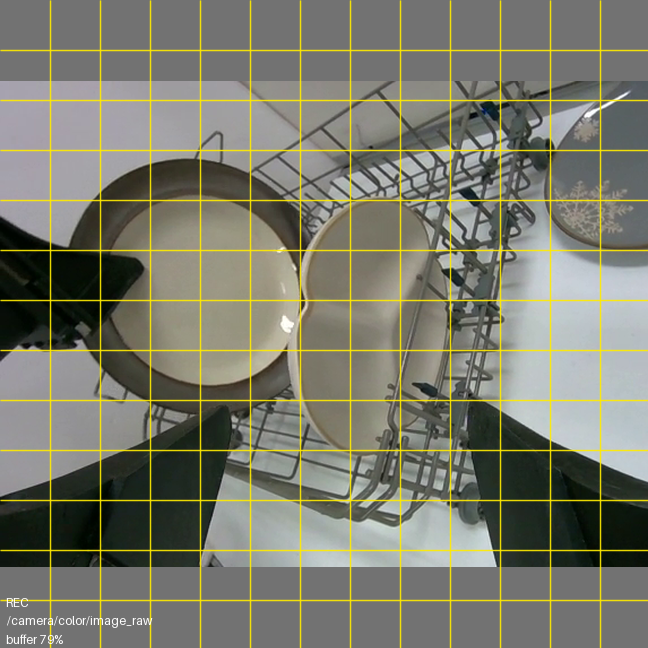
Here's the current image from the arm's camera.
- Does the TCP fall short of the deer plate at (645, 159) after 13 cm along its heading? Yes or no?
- Yes.
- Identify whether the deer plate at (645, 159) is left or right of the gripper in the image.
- Easy: right.
